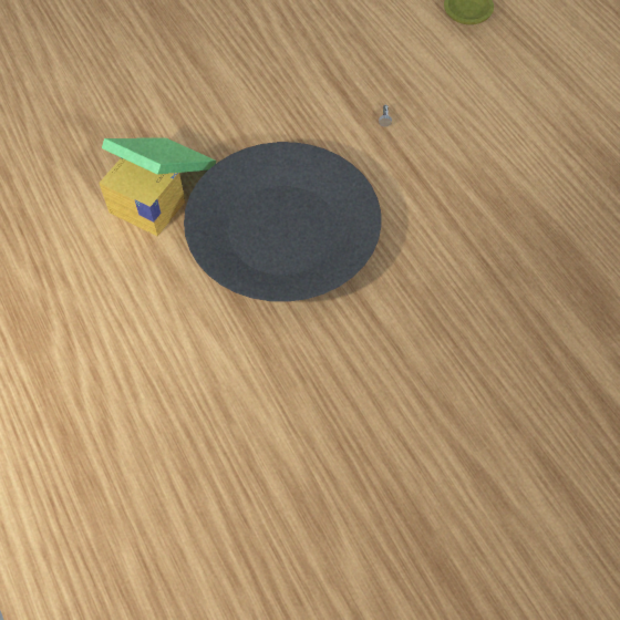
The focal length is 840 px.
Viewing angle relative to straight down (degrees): 30
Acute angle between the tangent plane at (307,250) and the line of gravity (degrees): 90
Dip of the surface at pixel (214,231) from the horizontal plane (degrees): 27
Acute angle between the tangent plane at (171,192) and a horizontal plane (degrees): 89
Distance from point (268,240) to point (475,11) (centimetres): 35.7
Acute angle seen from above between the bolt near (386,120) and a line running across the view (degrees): 86
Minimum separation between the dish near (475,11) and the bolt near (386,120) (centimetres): 13.8
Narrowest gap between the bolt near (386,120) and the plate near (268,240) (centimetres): 6.8
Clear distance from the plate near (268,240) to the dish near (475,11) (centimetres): 22.7
